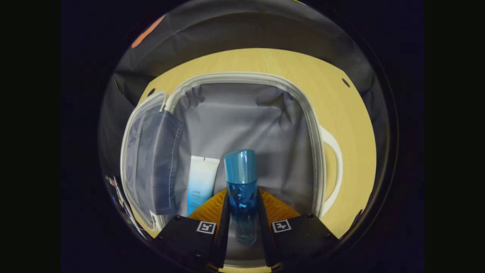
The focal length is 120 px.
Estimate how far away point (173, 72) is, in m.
0.297
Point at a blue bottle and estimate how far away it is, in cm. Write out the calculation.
Position in the image: (240, 160)
Edges: (228, 198), (256, 196)
Size in the image = √((256 − 228)² + (198 − 196)²) = 28 px
Real size ≈ 2.6 cm
Depth = focal length × real size / size in the image = 120 × 2.6 / 28 = 11.1 cm
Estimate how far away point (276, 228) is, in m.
0.061
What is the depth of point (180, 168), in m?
0.190
